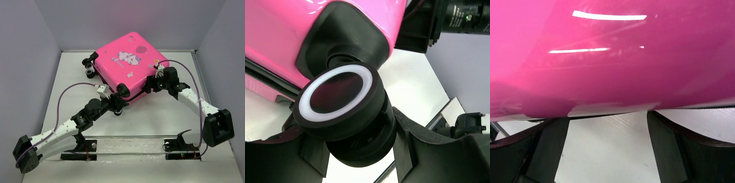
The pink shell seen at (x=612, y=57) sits 6.2 cm from the camera.
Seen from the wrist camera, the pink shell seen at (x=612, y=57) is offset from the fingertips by 0.5 cm right.
